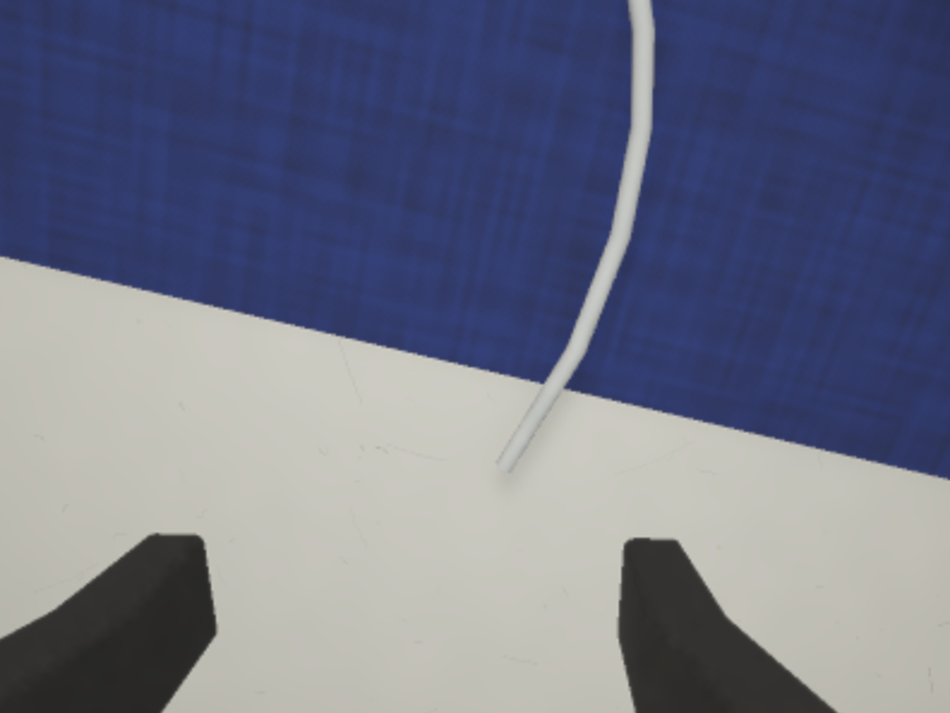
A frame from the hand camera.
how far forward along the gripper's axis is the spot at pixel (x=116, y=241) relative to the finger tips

5.6 inches.

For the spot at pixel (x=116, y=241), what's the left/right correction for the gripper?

Left: 4.9 inches.

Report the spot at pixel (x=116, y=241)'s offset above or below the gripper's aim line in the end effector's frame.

Up: 1.8 inches.

